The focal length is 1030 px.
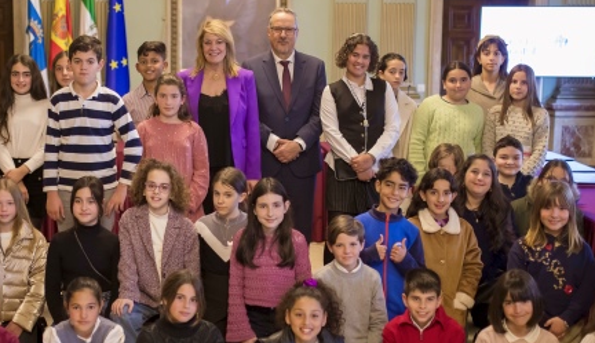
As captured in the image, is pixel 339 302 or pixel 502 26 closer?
pixel 339 302

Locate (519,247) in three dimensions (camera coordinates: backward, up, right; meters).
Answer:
(-4.74, -0.34, 1.00)

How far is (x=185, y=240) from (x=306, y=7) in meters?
5.91

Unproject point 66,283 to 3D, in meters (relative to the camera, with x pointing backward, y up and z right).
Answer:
(-4.61, -0.50, -1.04)

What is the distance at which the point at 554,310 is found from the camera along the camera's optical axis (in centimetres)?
466

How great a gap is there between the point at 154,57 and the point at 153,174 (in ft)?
4.21

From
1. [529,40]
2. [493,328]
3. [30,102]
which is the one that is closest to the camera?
[493,328]

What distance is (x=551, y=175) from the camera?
521 cm

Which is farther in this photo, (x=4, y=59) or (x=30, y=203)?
(x=4, y=59)

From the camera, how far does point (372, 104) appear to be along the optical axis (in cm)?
548

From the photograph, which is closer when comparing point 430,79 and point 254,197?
point 254,197

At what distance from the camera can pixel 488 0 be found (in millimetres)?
10502

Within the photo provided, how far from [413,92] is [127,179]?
5.68 m

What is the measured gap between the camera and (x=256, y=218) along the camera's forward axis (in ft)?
14.7

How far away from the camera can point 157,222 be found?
15.3 feet

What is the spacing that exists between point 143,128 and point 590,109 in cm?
631

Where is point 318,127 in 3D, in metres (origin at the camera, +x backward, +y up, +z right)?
(-5.51, 0.23, 0.11)

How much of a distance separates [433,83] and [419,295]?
21.0ft

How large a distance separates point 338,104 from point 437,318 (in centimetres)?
161

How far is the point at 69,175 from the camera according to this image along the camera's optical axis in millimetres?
5017

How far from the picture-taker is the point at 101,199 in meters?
4.68

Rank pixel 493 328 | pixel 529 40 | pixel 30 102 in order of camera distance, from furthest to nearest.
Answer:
pixel 529 40 → pixel 30 102 → pixel 493 328

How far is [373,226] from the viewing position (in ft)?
15.5
